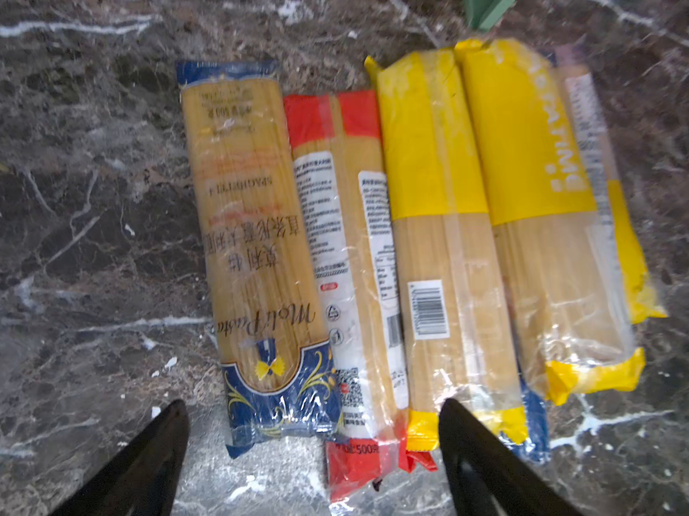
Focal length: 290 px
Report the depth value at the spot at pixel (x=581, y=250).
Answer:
about 23.2 centimeters
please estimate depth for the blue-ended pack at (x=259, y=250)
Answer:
about 18.9 centimeters
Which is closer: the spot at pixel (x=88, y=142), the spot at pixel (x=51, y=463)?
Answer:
the spot at pixel (x=51, y=463)
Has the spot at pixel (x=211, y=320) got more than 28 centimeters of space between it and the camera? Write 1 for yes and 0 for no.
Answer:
0
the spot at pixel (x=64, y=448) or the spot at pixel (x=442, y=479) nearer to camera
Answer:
the spot at pixel (x=64, y=448)
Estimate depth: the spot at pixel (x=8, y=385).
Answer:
about 16.5 centimeters
